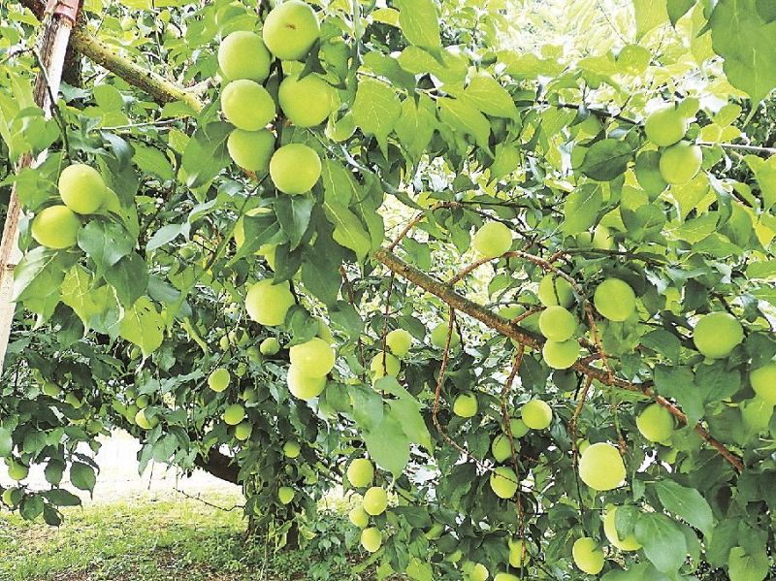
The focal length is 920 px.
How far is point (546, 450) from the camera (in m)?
1.242
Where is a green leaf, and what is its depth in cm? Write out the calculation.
Pixel: (376, 110)
Opposite edges: (371, 79), (386, 155)
Span in the image = sqrt((386 - 371)**2 + (155 - 79)**2) = 77 px
True span ~ 6.1 cm
Depth = focal length * true span / span in the image = 920 * 6.1 / 77 = 72.9 cm
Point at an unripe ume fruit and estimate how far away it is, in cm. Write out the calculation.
Pixel: (243, 56)
Opposite edges: (221, 41), (268, 75)
Span in the image = sqrt((268 - 221)**2 + (75 - 41)**2) = 58 px
True span ~ 4.0 cm
Depth = focal length * true span / span in the image = 920 * 4.0 / 58 = 63.4 cm
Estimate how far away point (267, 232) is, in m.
0.634
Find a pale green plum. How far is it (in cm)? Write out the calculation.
Pixel: (247, 105)
Opposite edges: (224, 87), (271, 120)
Span in the image = sqrt((271 - 224)**2 + (120 - 87)**2) = 57 px
True span ~ 3.9 cm
Depth = focal length * true span / span in the image = 920 * 3.9 / 57 = 62.9 cm
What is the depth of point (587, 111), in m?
0.880
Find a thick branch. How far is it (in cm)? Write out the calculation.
Pixel: (537, 343)
Opposite edges: (374, 253), (741, 463)
Span in the image = sqrt((741 - 374)**2 + (463 - 253)**2) = 423 px
True span ~ 46.1 cm
Depth = focal length * true span / span in the image = 920 * 46.1 / 423 = 100.3 cm
